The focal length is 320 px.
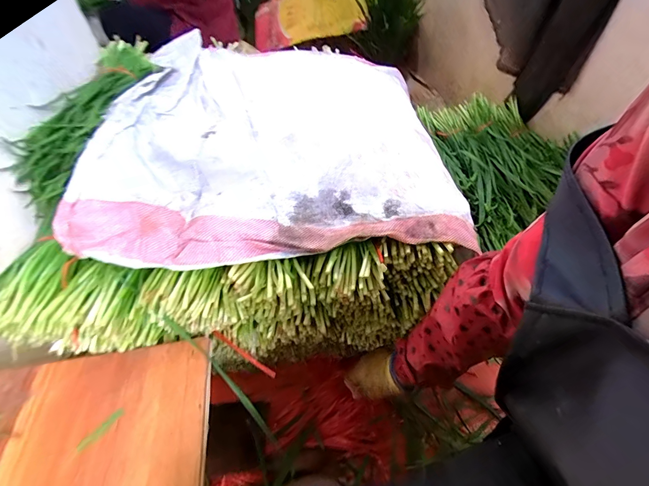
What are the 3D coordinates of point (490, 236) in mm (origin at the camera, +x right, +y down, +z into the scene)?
(374, -15, 721)

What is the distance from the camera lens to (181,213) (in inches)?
16.62

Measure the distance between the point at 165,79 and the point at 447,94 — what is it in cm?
111.8

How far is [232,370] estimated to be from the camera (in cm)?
65.3

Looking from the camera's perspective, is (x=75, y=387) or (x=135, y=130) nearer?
(x=75, y=387)

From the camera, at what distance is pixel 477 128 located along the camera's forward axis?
0.877 m

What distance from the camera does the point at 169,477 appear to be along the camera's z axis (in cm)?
34.0

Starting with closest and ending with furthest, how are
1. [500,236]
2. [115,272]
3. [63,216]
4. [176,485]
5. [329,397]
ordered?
[176,485] → [63,216] → [115,272] → [329,397] → [500,236]

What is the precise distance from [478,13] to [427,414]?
1.330m

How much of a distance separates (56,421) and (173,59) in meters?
0.591

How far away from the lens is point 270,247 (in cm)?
41.9

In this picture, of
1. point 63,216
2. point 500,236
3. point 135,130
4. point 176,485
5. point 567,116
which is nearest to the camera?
point 176,485

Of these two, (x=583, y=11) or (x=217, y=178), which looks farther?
(x=583, y=11)

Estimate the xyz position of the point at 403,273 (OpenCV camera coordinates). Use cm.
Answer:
(11.6, 4.4, 47.0)

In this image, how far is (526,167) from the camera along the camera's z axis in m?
0.743

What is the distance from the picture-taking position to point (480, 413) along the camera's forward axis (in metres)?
0.630

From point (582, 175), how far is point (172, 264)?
0.426 metres

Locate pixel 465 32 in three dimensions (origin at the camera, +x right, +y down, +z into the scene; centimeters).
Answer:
(52.9, -78.9, 120.2)

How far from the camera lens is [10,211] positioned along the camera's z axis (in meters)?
0.465

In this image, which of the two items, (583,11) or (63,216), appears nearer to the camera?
(63,216)

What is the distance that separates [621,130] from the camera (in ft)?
0.626

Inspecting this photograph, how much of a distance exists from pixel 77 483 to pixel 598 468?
1.479 feet

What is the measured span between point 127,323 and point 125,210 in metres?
0.141
